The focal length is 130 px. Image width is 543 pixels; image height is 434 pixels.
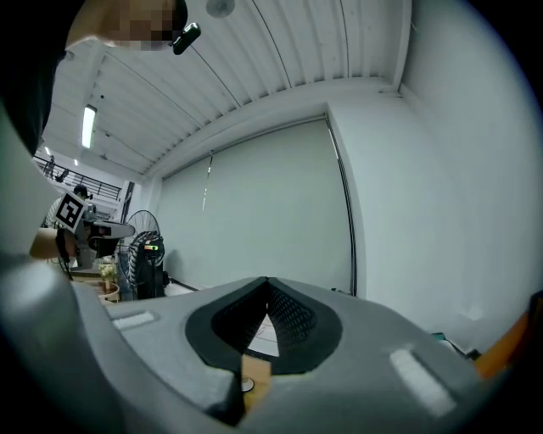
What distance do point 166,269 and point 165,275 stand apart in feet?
0.464

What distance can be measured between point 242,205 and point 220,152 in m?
0.977

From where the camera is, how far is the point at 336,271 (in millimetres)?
917

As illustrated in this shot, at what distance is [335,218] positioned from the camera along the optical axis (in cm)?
99.8

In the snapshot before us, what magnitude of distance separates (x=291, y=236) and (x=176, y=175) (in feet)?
8.028

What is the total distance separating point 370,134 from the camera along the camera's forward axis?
0.793 m

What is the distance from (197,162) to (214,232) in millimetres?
1283

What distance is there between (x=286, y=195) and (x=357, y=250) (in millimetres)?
763

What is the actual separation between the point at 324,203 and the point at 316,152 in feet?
1.769

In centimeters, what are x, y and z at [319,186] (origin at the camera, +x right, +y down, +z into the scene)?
(45.3, -24.8, 109.7)

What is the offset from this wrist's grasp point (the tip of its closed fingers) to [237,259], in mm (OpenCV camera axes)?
(-313, 424, 1156)

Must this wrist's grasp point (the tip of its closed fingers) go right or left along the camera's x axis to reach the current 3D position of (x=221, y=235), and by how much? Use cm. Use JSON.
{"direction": "left", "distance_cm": 52.7}

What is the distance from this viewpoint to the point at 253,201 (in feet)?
4.343

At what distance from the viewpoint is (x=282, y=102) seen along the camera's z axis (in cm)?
115.0

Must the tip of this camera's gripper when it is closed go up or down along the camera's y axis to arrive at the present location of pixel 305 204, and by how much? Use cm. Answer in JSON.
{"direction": "up", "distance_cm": 13.3}

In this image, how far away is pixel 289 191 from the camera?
46.98 inches

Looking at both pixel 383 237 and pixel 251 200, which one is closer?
pixel 383 237

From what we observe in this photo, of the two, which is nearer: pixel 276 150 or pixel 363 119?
pixel 363 119

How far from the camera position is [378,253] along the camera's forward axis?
64.3cm

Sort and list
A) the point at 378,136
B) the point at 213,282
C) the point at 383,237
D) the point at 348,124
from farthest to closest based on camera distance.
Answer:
the point at 213,282 → the point at 348,124 → the point at 378,136 → the point at 383,237

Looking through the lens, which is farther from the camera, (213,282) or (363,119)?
(213,282)

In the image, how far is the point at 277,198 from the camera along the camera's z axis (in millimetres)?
1229

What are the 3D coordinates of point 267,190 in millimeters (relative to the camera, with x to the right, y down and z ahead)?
(-14, -237, 1285)

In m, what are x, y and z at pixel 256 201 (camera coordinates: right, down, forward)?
(-0.127, -0.127, 1.307)

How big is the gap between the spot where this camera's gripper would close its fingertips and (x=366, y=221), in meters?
0.885

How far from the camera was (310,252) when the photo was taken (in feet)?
3.360

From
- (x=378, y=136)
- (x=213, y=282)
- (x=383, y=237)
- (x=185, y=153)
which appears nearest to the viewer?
(x=383, y=237)
